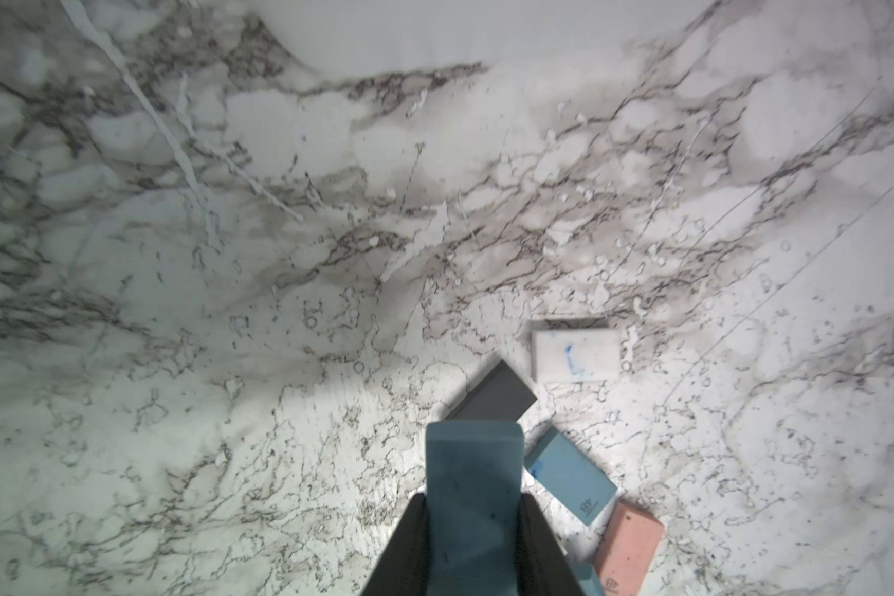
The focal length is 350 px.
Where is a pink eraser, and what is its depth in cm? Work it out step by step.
Pixel: (635, 532)
Opposite edges: (600, 545), (649, 565)
Apparent size = sqrt((649 - 600)**2 + (565 - 545)**2) = 53 px
Physical size ~ 2.7 cm
Distance from the camera = focal length * physical size / apparent size = 350 * 2.7 / 53 = 17.8 cm
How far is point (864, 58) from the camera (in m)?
0.188
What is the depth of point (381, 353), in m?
0.167
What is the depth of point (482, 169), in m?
0.168
